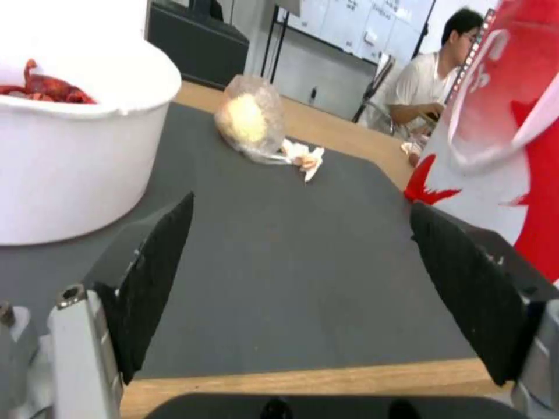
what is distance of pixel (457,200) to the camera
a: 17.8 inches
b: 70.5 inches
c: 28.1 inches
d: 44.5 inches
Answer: a: 17.8 inches
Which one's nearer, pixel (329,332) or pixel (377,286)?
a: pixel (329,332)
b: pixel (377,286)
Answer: a: pixel (329,332)
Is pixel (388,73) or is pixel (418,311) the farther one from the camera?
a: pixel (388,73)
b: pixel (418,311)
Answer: a: pixel (388,73)
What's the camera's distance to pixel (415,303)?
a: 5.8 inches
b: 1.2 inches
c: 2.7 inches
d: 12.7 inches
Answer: d: 12.7 inches
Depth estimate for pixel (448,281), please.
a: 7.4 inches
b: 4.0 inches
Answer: b: 4.0 inches
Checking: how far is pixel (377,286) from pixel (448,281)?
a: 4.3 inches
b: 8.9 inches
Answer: b: 8.9 inches
